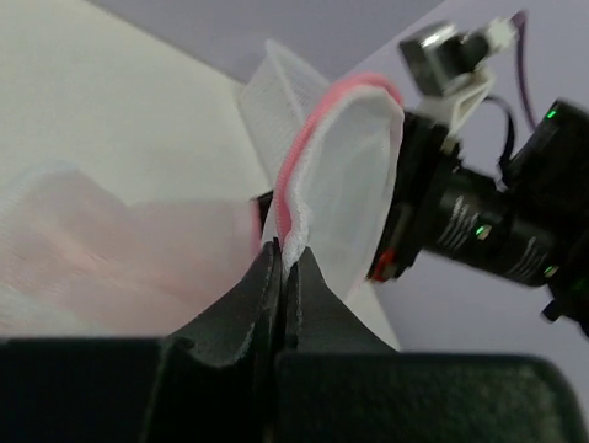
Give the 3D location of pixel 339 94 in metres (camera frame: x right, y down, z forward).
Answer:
(0.016, -0.044, 0.165)

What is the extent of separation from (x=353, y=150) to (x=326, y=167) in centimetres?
1.8

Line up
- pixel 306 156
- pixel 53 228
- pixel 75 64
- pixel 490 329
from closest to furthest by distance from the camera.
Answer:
pixel 306 156 → pixel 53 228 → pixel 75 64 → pixel 490 329

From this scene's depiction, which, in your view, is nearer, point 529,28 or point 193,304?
point 193,304

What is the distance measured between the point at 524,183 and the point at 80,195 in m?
0.334

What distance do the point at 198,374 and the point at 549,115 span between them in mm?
293

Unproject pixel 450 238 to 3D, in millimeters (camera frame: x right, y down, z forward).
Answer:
(95, 10, 290)

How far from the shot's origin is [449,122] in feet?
0.922

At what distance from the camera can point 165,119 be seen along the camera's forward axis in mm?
573

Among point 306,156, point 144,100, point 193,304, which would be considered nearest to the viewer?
point 306,156

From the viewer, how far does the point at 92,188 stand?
1.352 ft

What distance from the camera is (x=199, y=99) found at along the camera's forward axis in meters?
0.672

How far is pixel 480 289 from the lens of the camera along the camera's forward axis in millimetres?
784

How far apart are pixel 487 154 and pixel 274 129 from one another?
361 millimetres

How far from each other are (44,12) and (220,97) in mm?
279

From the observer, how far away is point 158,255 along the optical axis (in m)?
0.443

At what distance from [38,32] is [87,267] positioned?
257 mm

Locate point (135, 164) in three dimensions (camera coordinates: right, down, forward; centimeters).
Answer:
(-16.1, -5.8, 49.1)

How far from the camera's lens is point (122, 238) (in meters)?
0.416

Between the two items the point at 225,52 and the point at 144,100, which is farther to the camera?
the point at 225,52

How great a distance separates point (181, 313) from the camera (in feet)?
1.410

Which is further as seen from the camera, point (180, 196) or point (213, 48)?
point (213, 48)

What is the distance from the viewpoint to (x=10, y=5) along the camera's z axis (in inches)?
17.85
